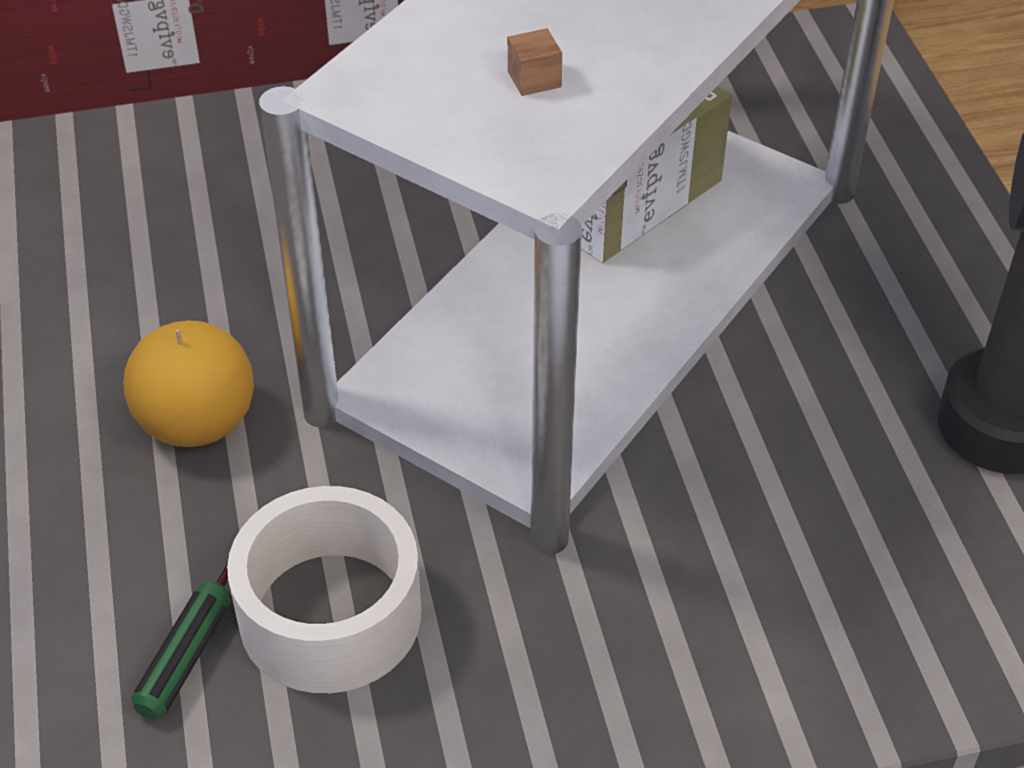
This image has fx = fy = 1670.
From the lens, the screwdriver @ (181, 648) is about 83.4 centimeters away.
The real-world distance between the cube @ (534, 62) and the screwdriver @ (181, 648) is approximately 33.7 centimeters.
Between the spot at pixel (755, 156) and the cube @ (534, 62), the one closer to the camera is the cube @ (534, 62).
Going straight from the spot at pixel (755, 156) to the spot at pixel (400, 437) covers 32.7 centimeters.
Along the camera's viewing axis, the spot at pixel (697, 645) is 85.8 centimeters out.
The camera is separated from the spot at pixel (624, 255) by 103.2 centimeters.
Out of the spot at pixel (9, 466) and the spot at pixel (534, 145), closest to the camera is the spot at pixel (534, 145).
